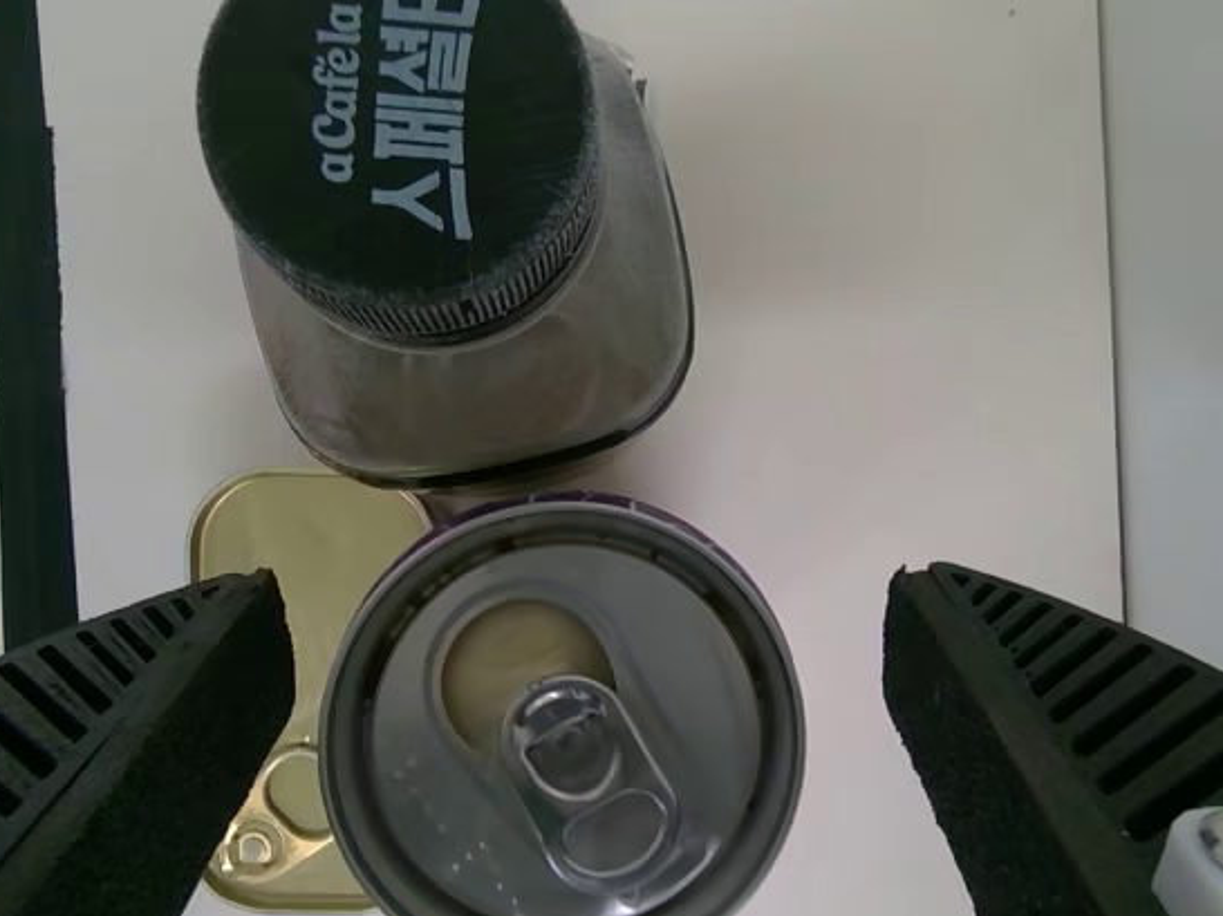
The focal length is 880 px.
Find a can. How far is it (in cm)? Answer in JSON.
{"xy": [563, 717], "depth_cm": 10.0}
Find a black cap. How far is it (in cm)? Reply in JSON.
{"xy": [404, 146], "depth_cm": 8.4}
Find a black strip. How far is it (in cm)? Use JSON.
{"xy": [14, 139], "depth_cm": 23.8}
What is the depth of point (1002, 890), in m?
0.081
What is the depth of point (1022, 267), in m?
0.258
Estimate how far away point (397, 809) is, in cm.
10.0
